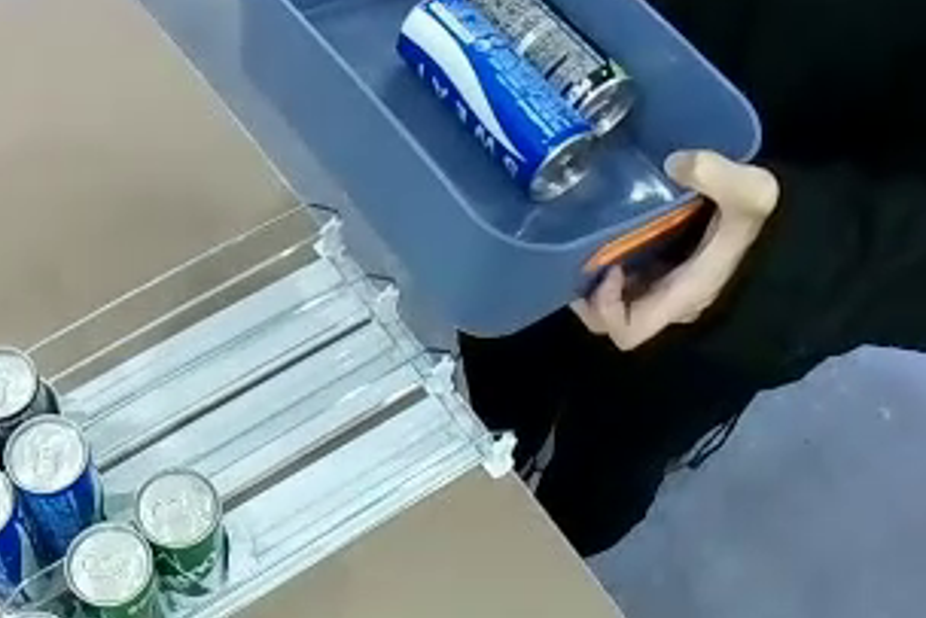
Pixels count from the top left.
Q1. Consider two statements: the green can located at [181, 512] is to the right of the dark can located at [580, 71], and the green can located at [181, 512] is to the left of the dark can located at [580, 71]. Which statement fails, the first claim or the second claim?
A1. the first claim

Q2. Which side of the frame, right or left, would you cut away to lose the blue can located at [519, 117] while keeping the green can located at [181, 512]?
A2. right

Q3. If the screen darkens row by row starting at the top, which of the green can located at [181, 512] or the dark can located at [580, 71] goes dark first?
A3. the dark can

